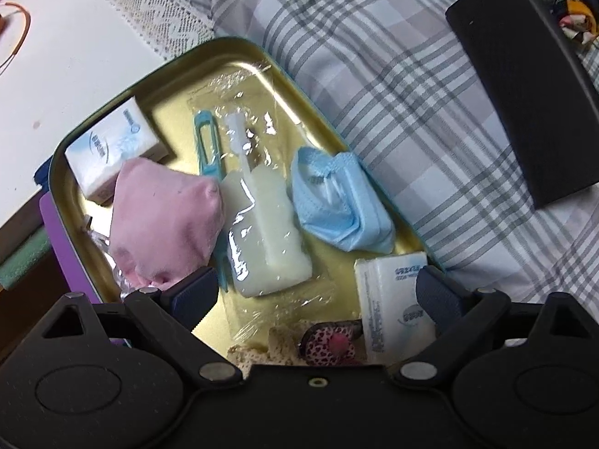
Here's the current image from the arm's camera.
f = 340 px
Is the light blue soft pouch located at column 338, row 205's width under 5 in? Yep.
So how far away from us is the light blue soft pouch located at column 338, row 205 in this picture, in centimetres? ~21.3 cm.
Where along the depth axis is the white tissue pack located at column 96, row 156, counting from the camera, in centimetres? ~21.1 cm.
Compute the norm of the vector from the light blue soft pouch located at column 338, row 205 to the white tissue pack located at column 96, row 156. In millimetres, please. ~179 mm.
